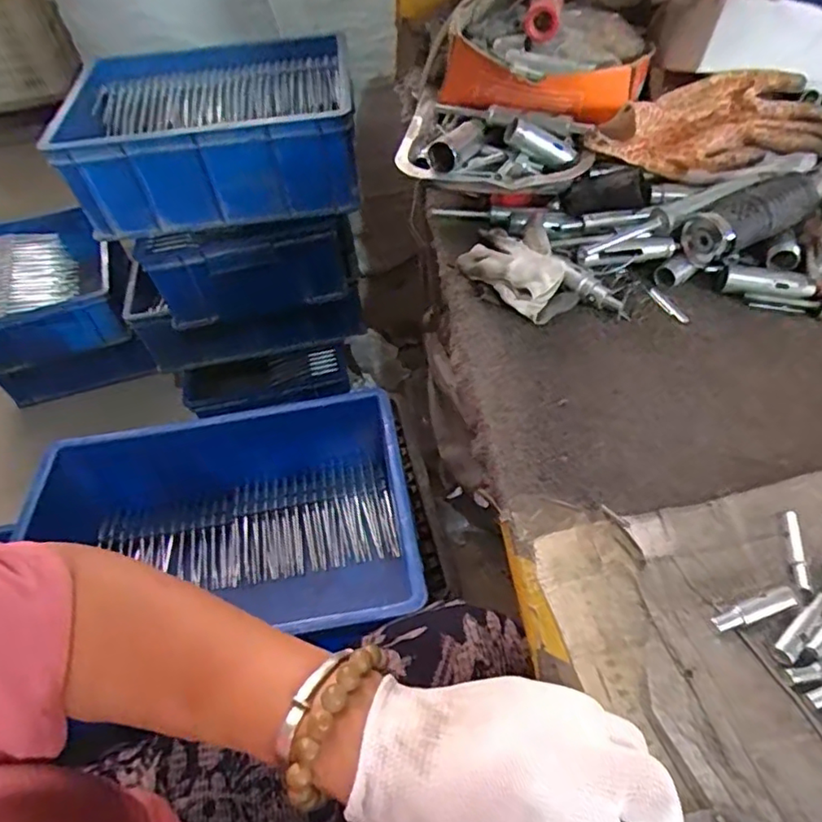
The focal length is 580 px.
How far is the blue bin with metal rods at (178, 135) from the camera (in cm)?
86.9
